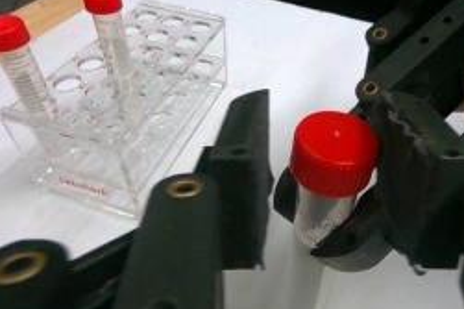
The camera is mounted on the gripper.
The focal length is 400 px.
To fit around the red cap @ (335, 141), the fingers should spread 20 mm.
